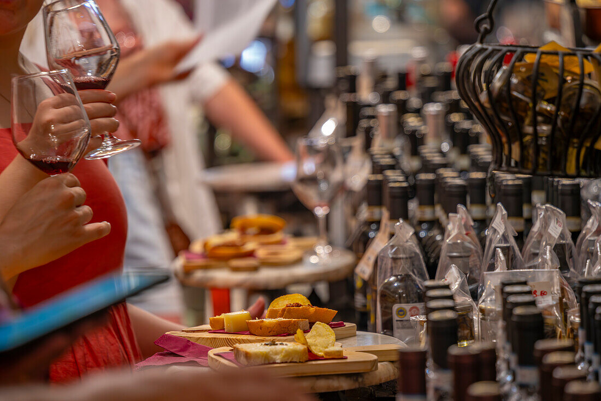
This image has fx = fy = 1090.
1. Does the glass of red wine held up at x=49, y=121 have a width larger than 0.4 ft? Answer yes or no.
no
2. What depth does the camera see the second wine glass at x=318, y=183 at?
~7.1 ft
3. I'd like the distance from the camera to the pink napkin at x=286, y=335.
~4.2 ft
